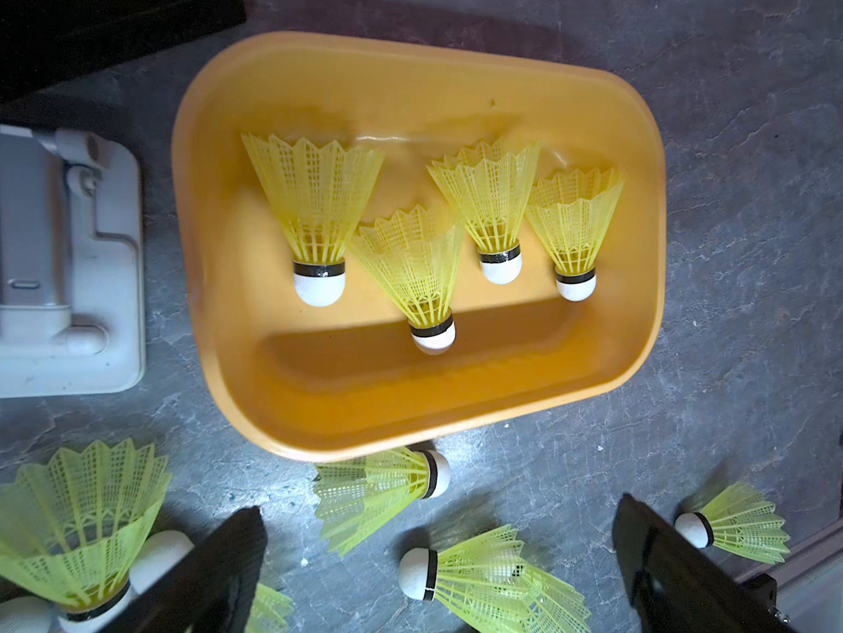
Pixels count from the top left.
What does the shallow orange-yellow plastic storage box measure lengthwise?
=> 24.3 centimeters
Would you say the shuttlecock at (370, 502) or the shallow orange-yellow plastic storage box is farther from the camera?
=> the shallow orange-yellow plastic storage box
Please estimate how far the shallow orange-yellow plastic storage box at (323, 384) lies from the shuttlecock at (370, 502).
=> 6.9 centimeters
